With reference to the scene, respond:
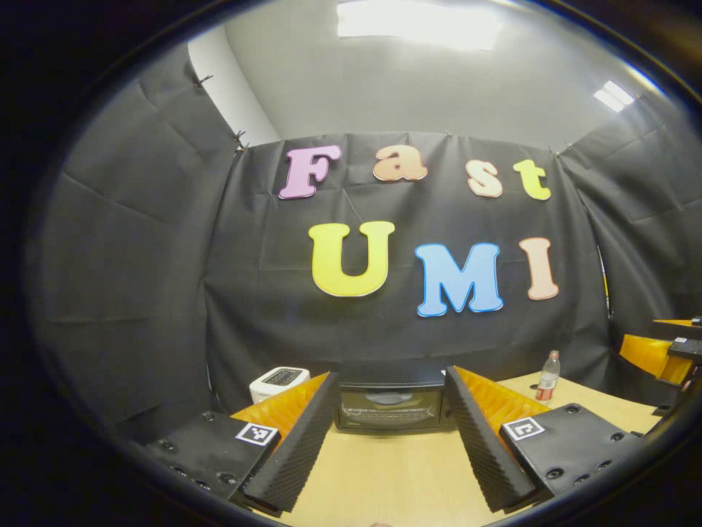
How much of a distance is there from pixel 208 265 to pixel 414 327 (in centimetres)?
95.0

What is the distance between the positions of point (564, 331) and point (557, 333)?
4.6 cm

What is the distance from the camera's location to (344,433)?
50.2cm

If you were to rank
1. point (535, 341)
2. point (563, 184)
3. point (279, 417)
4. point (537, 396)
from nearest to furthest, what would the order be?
point (279, 417) < point (537, 396) < point (535, 341) < point (563, 184)

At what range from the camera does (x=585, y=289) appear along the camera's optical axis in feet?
2.25

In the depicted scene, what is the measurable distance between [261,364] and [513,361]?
1089 mm

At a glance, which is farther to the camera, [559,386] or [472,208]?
[472,208]

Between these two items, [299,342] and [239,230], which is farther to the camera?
[239,230]

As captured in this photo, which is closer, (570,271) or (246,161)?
(570,271)

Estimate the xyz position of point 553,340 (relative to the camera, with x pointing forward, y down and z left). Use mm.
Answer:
(713, 406, -908)

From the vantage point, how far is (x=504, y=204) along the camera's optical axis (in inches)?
36.16

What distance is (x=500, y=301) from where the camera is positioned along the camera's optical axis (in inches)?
31.91

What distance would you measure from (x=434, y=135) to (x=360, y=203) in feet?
2.08

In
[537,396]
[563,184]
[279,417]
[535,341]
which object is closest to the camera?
[279,417]

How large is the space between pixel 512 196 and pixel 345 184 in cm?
83.7

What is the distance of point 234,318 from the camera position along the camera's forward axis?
0.90 meters

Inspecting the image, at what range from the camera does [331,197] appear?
1.03 m

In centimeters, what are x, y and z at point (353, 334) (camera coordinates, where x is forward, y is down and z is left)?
(86.6, 30.8, -0.4)

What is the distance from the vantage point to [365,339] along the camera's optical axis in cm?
85.6

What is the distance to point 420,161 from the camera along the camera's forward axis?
1.01 m

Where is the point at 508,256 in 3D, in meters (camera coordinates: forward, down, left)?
(0.855, -0.039, -0.684)

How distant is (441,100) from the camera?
1.67 meters

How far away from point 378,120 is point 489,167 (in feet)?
5.77
